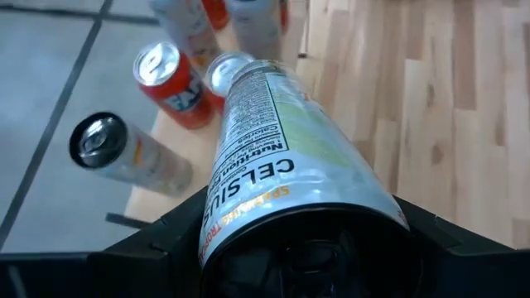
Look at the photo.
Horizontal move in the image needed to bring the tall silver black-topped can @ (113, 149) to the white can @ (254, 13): right.
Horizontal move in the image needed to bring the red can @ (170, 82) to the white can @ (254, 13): right.
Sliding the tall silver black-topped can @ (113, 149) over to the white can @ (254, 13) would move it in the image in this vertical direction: up.
